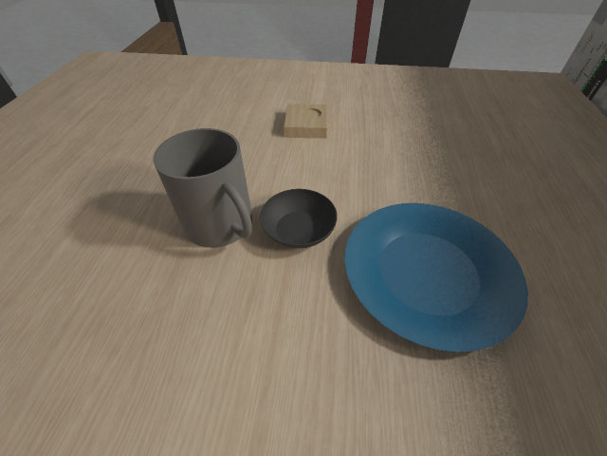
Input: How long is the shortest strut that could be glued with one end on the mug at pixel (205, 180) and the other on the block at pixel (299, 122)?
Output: 6.5 inches.
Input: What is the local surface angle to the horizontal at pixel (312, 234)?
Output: 1°.
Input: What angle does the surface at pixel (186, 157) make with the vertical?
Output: 0°.
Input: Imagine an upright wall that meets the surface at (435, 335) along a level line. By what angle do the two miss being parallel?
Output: 73°.
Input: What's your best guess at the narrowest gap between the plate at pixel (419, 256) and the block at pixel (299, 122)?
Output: 7.6 inches.
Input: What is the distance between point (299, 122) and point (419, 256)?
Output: 12.1 inches.
